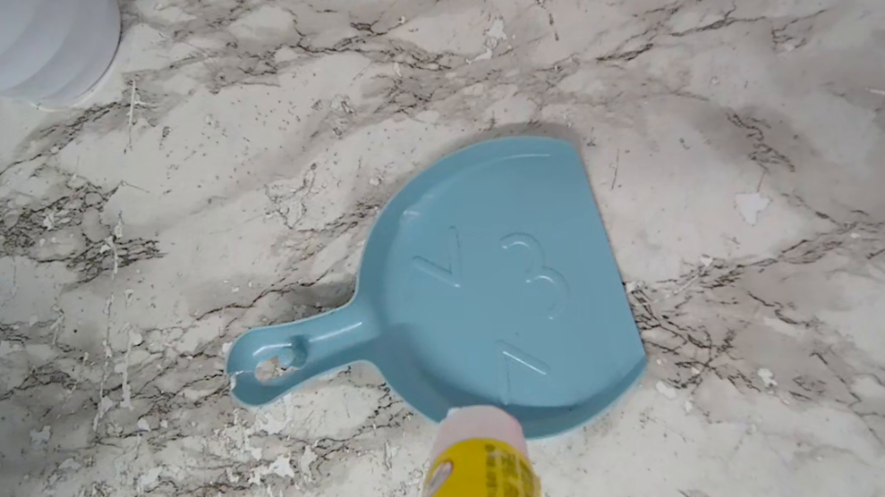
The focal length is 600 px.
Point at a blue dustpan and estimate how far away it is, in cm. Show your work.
Pixel: (484, 314)
Endpoints: (232, 379), (613, 257)
Size in the image = √((613 - 232)² + (379 - 257)²) = 400 px
True size ≈ 20.7 cm
Depth = focal length × true size / size in the image = 600 × 20.7 / 400 = 31.1 cm
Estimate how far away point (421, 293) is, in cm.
32.8
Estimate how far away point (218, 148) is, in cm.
37.6
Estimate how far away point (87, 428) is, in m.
0.361
